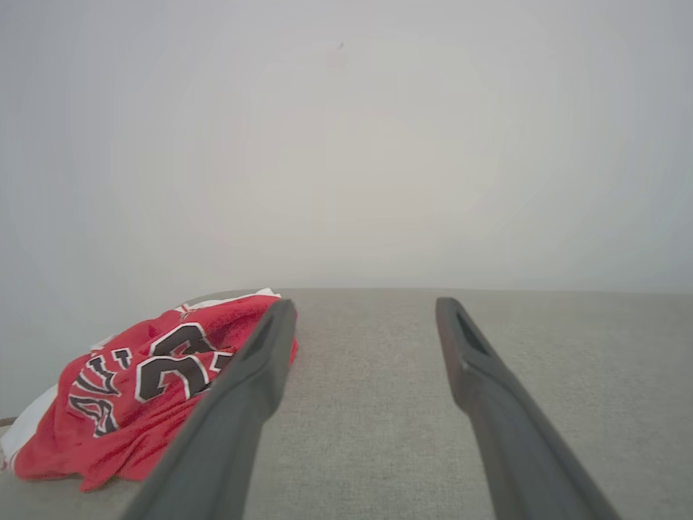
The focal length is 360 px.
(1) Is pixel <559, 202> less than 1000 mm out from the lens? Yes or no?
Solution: Yes
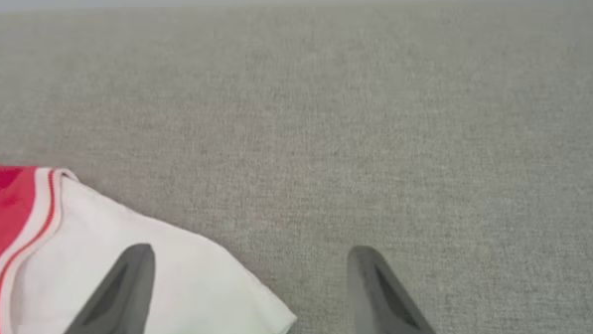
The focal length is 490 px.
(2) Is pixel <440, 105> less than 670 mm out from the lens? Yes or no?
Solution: Yes
